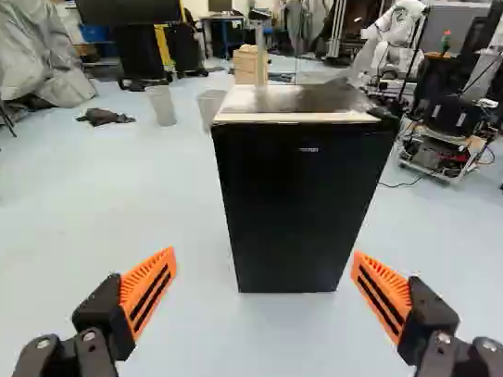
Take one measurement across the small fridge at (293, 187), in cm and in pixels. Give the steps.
True size ≈ 46.1 cm
Opposite edges: (221, 190), (377, 184)
Apparent size = sqrt((377 - 221)^2 + (190 - 184)^2) = 156 px
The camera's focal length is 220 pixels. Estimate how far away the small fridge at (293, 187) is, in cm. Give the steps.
Depth = focal length * true size / apparent size = 220 * 46.1 / 156 = 65.0 cm
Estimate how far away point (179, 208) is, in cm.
147.6
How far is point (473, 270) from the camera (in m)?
1.127
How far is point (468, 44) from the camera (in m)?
1.936
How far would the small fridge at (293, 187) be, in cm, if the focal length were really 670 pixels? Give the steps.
Depth = focal length * true size / apparent size = 670 * 46.1 / 156 = 198.0 cm
